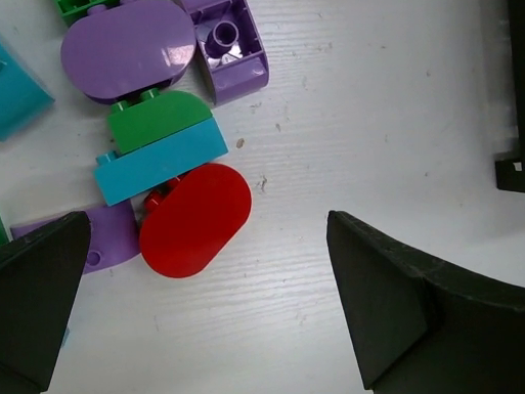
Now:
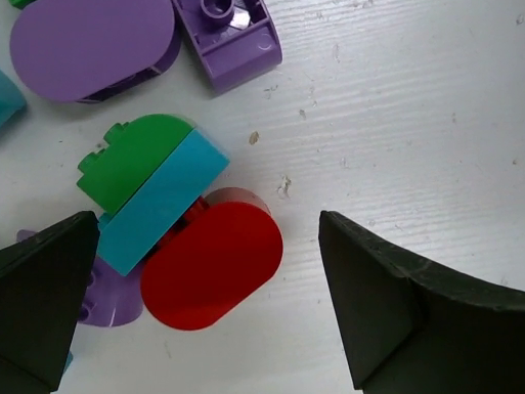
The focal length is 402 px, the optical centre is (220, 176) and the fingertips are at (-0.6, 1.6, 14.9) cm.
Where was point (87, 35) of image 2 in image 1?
[126, 47]
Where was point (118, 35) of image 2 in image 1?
[151, 50]
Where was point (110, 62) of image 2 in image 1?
[142, 70]
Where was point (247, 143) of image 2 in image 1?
[234, 147]
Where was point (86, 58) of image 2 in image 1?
[124, 65]
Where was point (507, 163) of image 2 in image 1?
[420, 175]
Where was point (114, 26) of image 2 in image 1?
[148, 42]
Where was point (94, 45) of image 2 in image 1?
[131, 56]
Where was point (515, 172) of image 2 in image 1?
[426, 182]
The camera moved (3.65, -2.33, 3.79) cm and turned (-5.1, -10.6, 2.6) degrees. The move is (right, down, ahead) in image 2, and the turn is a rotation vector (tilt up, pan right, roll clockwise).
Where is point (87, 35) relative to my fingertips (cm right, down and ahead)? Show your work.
Match in image 1: (126, 47)
Lens distortion: small
Corrected for the turn = (126, 47) rotated by (5.1, 10.6, -2.6) degrees = (194, 13)
Parallax in x = 194 - 87 = 107 px
Pixels from centre = 194 - 220 = -26 px
Depth = (focal length * move right - pixels from centre * move ahead) / parallax = (402 * 3.65 - (-26) * 3.79) / 107 = (1467.3 - (-98.54)) / 107 = 1565.84 / 107 = 14.6 cm
Right of the camera = (x - centre x) * depth / focal length = (87 - 220) * 14.6 / 402 = -4.8 cm
Down from the camera = (y - centre y) * depth / focal length = (35 - 176) * 14.6 / 402 = -5.1 cm
From the fingertips = (right, down, depth) - fingertips = (-4.8, -5.1, 14.6) - (-0.6, 1.6, 14.9) = (-4.2, -6.7, -0.3) cm
Between the fingers? no
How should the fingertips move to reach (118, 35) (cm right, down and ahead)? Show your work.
Match in image 1: (151, 50)
Lens distortion: small
Corrected for the turn = (151, 50) rotated by (5.1, 10.6, -2.6) degrees = (219, 13)
Parallax in x = 219 - 118 = 101 px
Pixels from centre = 219 - 220 = -1 px
Depth = (focal length * move right - pixels from centre * move ahead) / parallax = (402 * 3.65 - (-1) * 3.79) / 101 = (1467.3 - (-3.79)) / 101 = 1471.09 / 101 = 14.6 cm
Right of the camera = (x - centre x) * depth / focal length = (118 - 220) * 14.6 / 402 = -3.7 cm
Down from the camera = (y - centre y) * depth / focal length = (35 - 176) * 14.6 / 402 = -5.1 cm
From the fingertips = (right, down, depth) - fingertips = (-3.7, -5.1, 14.6) - (-0.6, 1.6, 14.9) = (-3.1, -6.7, -0.3) cm
Between the fingers? no
